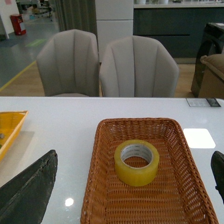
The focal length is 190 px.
If I wanted my jaws lined up with the tape located at [136, 162], how far would I slide sideways?
(A) right 39 mm (B) left 39 mm
(A)
Tell me how much farther the gripper must advance to line up with the tape located at [136, 162].
(A) 40 mm (B) 151 mm (C) 296 mm (D) 77 mm
(C)
